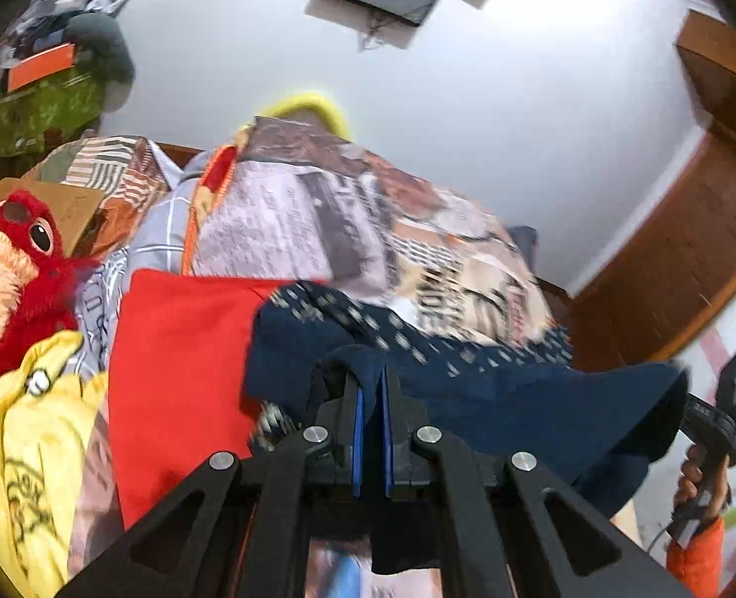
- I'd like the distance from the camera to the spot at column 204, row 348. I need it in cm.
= 24.4
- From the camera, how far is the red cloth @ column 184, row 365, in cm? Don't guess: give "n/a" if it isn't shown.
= 22.5
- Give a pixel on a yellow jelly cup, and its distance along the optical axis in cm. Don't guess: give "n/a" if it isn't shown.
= n/a
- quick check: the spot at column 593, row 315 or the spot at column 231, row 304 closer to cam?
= spot at column 231, row 304
